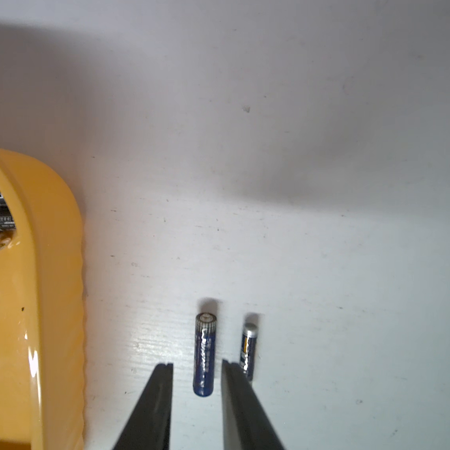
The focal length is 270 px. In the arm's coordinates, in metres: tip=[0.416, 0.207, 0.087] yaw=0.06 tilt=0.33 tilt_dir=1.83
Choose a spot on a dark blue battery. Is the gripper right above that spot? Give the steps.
Dark blue battery: pixel (205, 318)
Where the gripper would land: (201, 295)
Offset right in the picture ≈ 0.002 m
Offset up in the picture ≈ -0.012 m
Picture right, in the arm's axes = (cos(yaw), sin(yaw)) = (cos(0.06), sin(0.06)) = (0.998, 0.060)
Picture up, in the arm's axes = (-sin(yaw), cos(yaw)) = (-0.060, 0.998)
Move = offset right * picture right + offset up * picture up = 0.002 * (0.998, 0.060) + (-0.012) * (-0.060, 0.998) = (0.003, -0.012) m
Goal = tip + move = (0.416, 0.207) + (0.003, -0.012) = (0.419, 0.195) m
Length of the move = sqrt(0.003^2 + (-0.012)^2) = 0.012 m
Lined up (within 0.02 m)? 0.012 < 0.02, so yes
